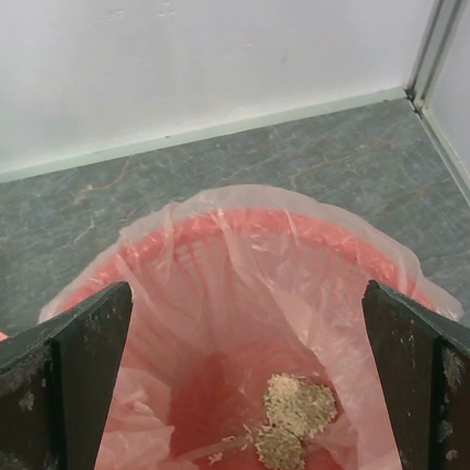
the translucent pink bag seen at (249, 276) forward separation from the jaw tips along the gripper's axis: 94 millimeters
